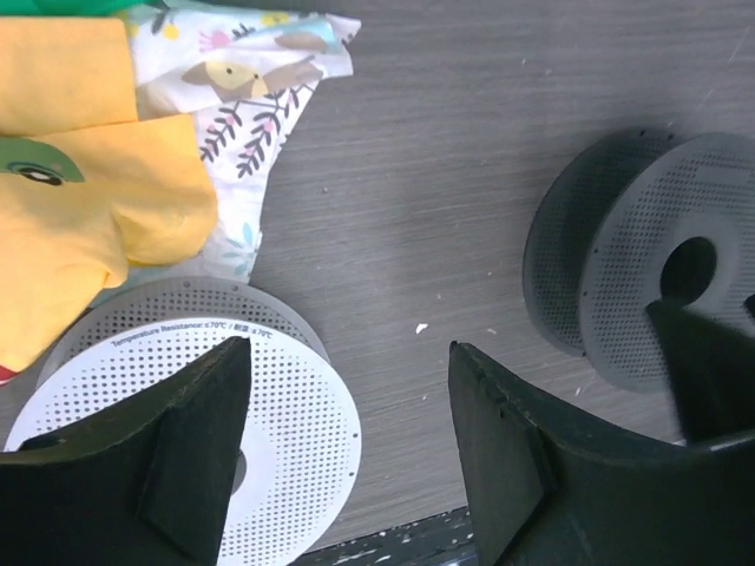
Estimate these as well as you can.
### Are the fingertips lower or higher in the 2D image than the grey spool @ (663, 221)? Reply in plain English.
The fingertips are lower in the 2D image.

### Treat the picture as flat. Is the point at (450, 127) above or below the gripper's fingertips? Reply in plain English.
In the picture, the point at (450, 127) is above the gripper's fingertips.

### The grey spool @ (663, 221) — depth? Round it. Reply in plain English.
From the look of it, the grey spool @ (663, 221) is 35 cm from the camera.

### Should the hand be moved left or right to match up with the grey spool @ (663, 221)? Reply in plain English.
In the photo, the grey spool @ (663, 221) is found to the right of the gripper.

